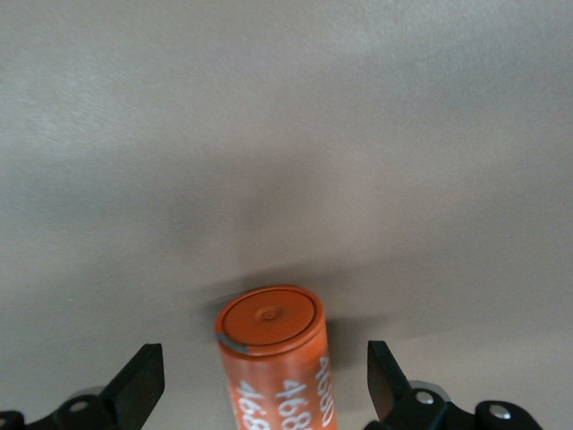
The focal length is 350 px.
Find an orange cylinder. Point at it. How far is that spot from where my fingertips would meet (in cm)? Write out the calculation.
Where the fingertips would meet: pixel (267, 350), depth ≈ 16.4 cm
Orange cylinder: pixel (271, 329), depth ≈ 13.7 cm
Ahead = object depth - fingertip depth = 13.7 - 16.4 = -2.7 cm
Right of the fingertips ≈ 0.3 cm
Down from the fingertips ≈ -1.9 cm
Distance = sqrt(ahead^2 + right^2 + down^2) = sqrt((-2.7)^2 + 0.3^2 + (-1.9)^2) = 3.3 cm
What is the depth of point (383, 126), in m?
0.137
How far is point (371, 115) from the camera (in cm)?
13.6
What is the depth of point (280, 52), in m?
0.128
